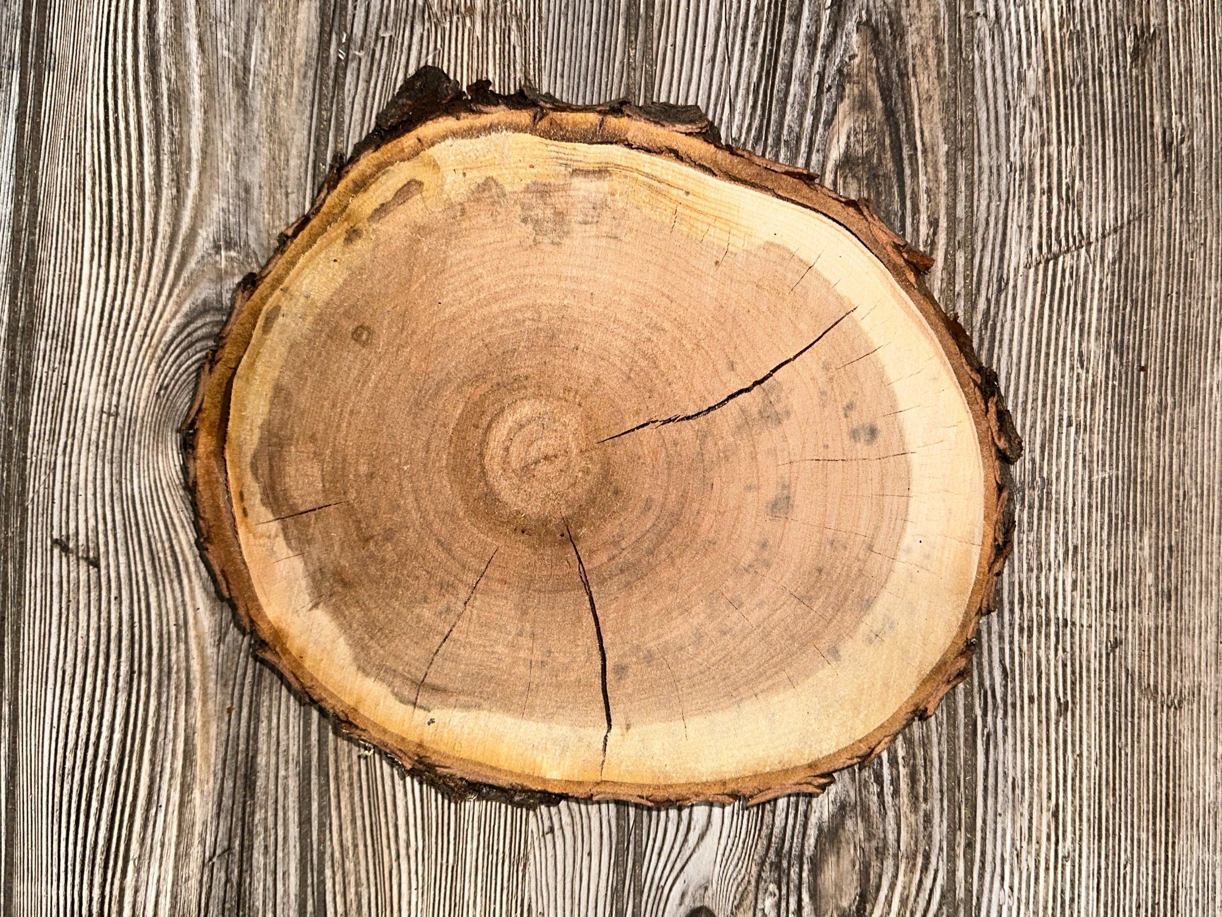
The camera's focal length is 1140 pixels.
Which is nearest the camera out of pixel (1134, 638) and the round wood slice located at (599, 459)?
round wood slice located at (599, 459)

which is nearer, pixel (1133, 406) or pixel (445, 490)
pixel (445, 490)

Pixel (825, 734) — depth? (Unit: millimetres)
358

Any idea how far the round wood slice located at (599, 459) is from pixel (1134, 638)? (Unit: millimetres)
222

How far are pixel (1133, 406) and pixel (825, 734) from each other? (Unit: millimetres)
176

